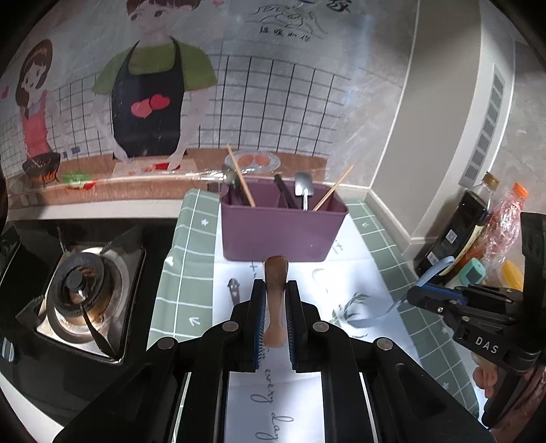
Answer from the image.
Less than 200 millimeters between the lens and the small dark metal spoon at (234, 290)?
No.
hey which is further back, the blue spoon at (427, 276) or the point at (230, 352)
The blue spoon at (427, 276).
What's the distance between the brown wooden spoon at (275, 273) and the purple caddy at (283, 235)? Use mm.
182 millimeters.
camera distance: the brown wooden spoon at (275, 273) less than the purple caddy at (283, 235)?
Yes.
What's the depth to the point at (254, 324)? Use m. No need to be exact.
0.08 meters.
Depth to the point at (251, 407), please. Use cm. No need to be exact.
17 centimeters.
